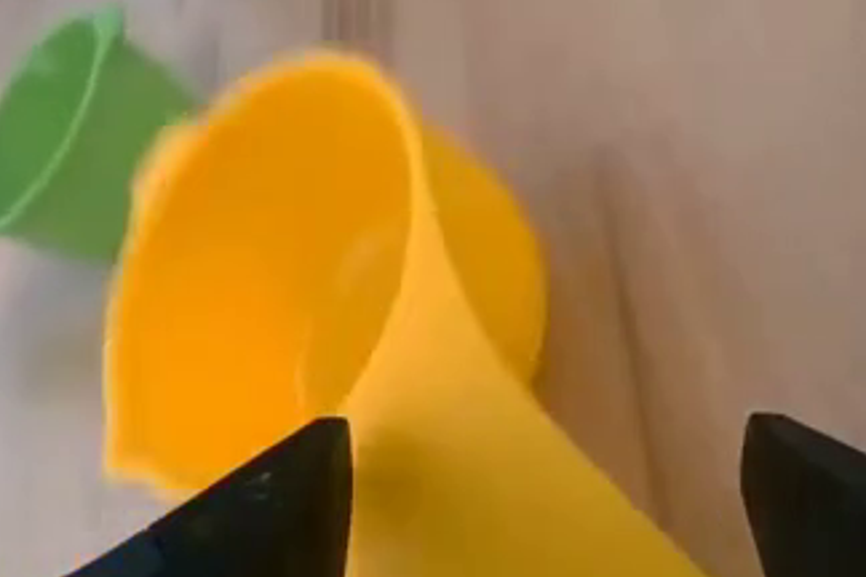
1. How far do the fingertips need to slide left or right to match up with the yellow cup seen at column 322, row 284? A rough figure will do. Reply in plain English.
The sideways correction needed to align the end effector with the yellow cup seen at column 322, row 284 is 4 centimetres left.
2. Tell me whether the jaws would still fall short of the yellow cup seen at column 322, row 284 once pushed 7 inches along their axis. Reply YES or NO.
NO.
